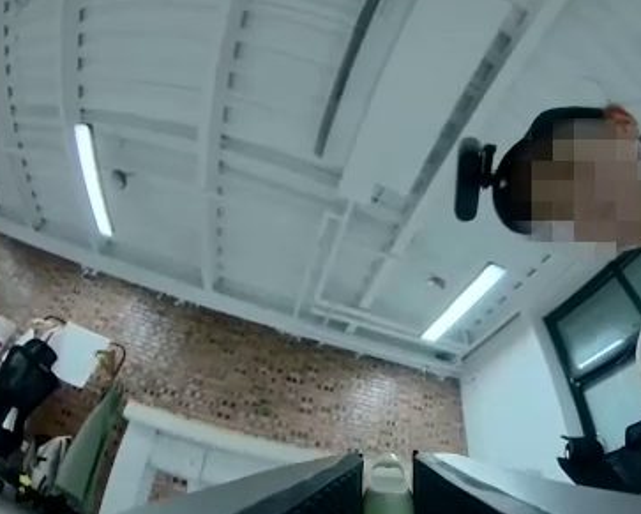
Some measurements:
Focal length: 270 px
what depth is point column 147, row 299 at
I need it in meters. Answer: 2.903m
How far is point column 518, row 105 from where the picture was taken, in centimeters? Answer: 157.1cm
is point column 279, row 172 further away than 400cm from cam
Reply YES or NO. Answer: NO
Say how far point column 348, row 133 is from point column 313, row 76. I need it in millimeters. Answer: 545mm
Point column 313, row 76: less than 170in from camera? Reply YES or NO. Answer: YES
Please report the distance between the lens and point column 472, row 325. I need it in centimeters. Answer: 295.3cm
